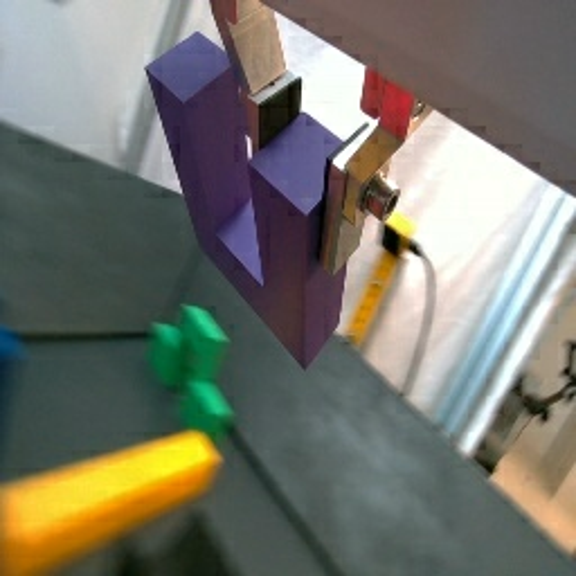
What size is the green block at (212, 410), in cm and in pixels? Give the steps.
True size ≈ 6.6 cm
Endpoints: (183, 410), (230, 410)
Apparent size = 230 − 183 = 47 px
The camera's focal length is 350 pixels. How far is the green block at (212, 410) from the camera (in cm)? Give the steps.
Depth = focal length × true size ÷ apparent size = 350 × 6.6 ÷ 47 = 49.1 cm
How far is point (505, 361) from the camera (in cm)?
50.2
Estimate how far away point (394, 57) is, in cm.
7.3
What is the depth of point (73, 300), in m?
0.485
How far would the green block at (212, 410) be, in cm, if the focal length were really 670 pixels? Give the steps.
Depth = focal length × true size ÷ apparent size = 670 × 6.6 ÷ 47 = 94.1 cm
